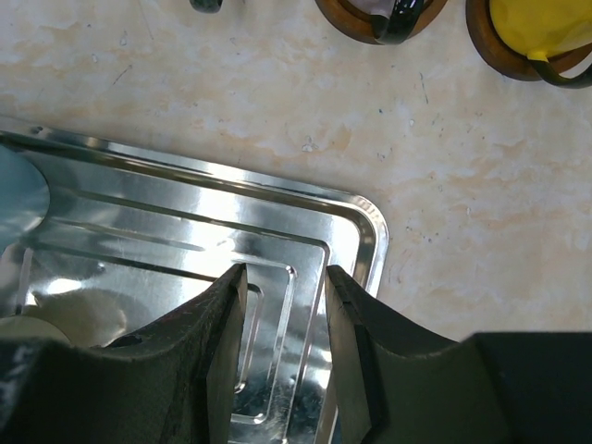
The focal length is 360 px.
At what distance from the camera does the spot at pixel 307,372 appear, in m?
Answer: 0.286 m
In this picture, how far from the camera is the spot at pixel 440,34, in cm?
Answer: 27.8 cm
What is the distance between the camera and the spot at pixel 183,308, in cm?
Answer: 10.0 cm
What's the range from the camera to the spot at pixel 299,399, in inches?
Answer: 11.3 in
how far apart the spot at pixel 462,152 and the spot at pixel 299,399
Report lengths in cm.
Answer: 23.4 cm
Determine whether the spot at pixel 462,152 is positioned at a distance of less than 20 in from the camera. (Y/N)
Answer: Y
